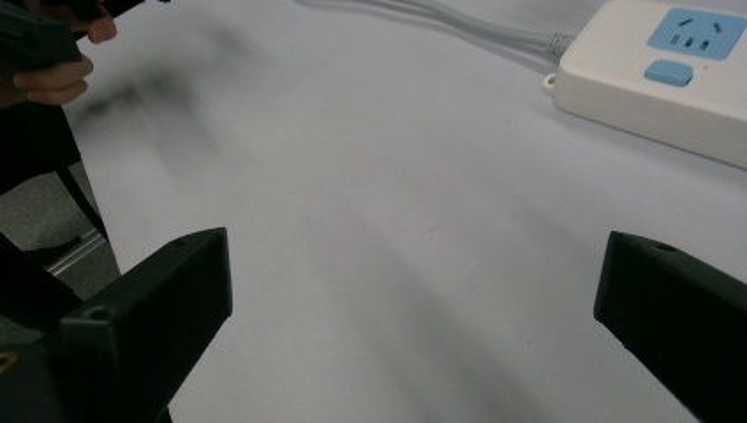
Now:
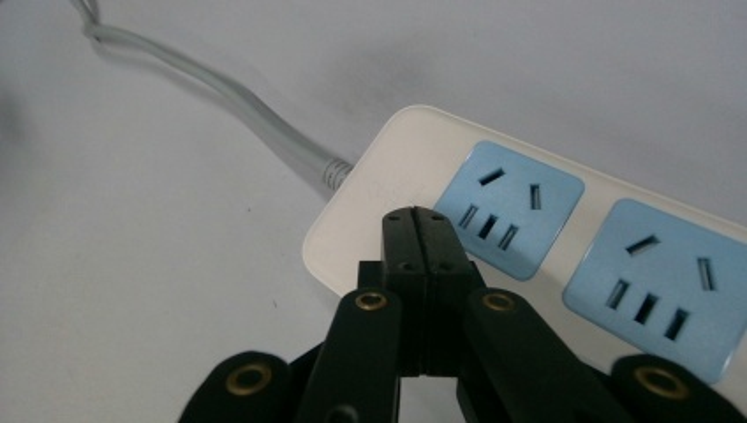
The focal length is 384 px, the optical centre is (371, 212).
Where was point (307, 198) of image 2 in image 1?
[522, 69]
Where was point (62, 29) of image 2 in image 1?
out of view
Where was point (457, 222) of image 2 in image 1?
[668, 42]
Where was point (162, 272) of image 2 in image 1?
[411, 115]
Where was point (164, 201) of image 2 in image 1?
[399, 79]
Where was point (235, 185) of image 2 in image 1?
[460, 67]
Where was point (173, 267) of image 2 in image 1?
[420, 112]
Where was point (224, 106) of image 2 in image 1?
[435, 28]
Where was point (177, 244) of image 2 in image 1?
[419, 100]
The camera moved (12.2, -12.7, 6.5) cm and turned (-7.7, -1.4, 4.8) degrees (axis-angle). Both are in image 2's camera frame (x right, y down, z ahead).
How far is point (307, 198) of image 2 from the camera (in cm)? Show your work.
Same point in image 1: (522, 69)
Lens distortion: small
Without the rotation = (522, 69) rotated by (7.7, 1.4, -4.8) degrees = (527, -9)
Shift in x = 527 − 307 = 220 px
Pixels from centre = 527 − 371 = 156 px
Depth = (focal length × move right − pixels from centre × move ahead) / shift = (384 × 12.2 − 156 × 6.5) / 220 = (4684.8 − 1014) / 220 = 3670.8 / 220 = 16.7 cm
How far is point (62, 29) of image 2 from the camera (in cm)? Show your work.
Same point in image 1: out of view, so can't triangulate
Estimated depth ≈ 30.6 cm
